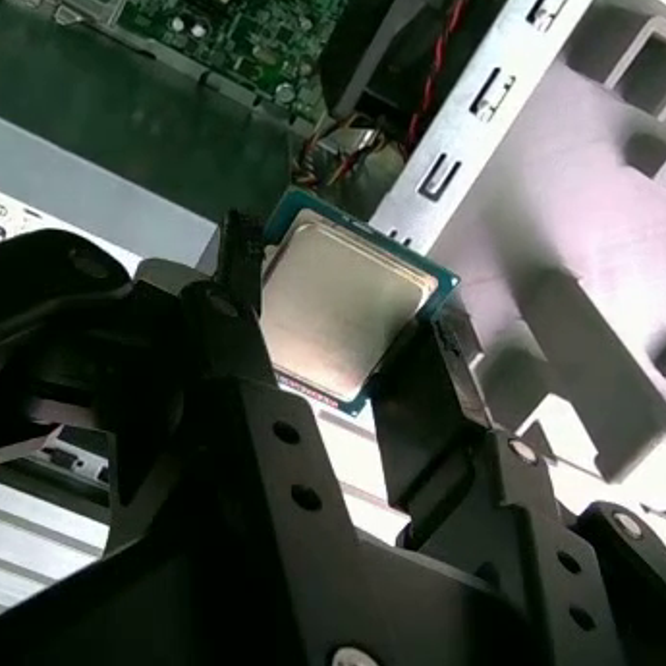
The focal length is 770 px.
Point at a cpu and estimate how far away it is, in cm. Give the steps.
Location: (346, 307)
Edges: (292, 378), (374, 232)
Span in pixels = sqrt((374 - 292)^2 + (378 - 232)^2) = 167 px
True span: about 3.3 cm
Distance from the camera = focal length * true span / span in pixels = 770 * 3.3 / 167 = 15.2 cm
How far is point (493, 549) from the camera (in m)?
0.101
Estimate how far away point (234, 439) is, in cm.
8.7
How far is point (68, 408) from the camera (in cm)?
11.0
